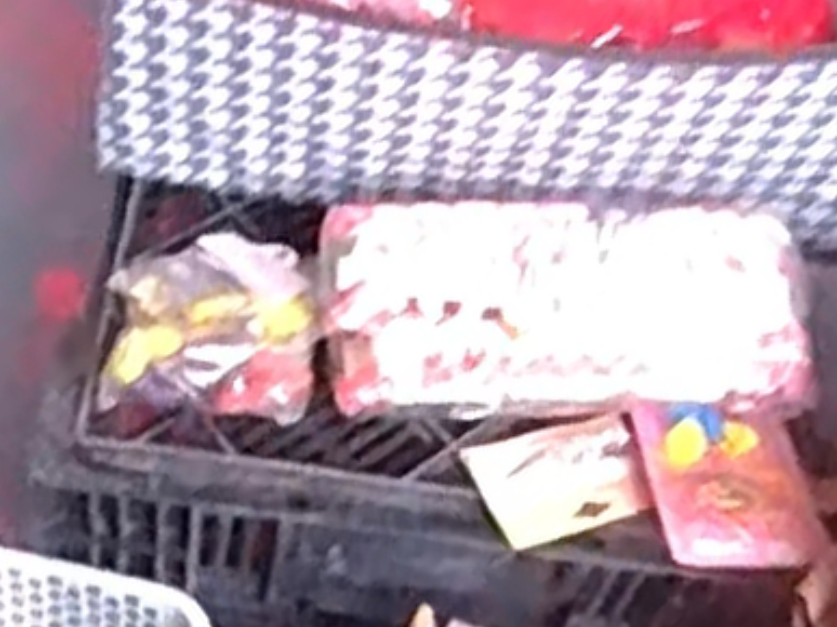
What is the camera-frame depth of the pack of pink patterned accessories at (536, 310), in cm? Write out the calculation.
Edges: (320, 307), (807, 307)
Physical size across the line of sight ≈ 23.5 cm
Apparent size = 807 − 320 = 487 px
Focal length ≈ 1530 px
Distance from the camera = focal length × physical size / apparent size = 1530 × 23.5 / 487 = 73.8 cm
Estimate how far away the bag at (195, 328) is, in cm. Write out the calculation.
Edges: (99, 373), (314, 373)
Physical size across the line of sight ≈ 10.2 cm
Apparent size = 314 − 99 = 215 px
Distance from the camera = focal length × physical size / apparent size = 1530 × 10.2 / 215 = 72.6 cm
